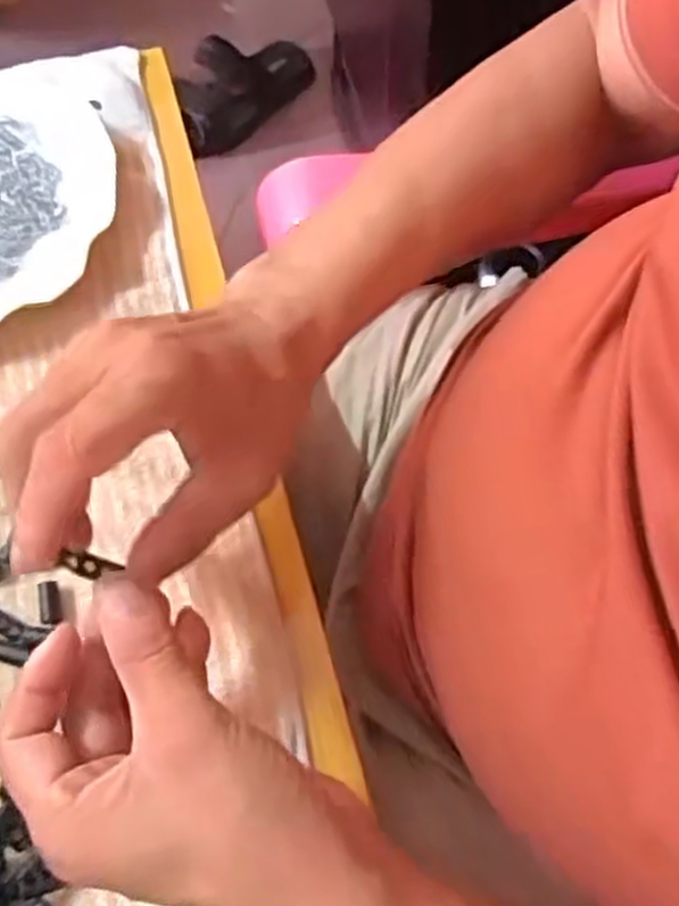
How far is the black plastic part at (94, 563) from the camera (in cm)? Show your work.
Edges: (64, 552), (119, 572)
Actual size ≈ 2.1 cm
Apparent size = √((119 − 64)² + (572 − 552)²) = 59 px
Focal length ≈ 890 px
Distance from the camera = focal length × actual size ÷ apparent size = 890 × 2.1 ÷ 59 = 31.7 cm
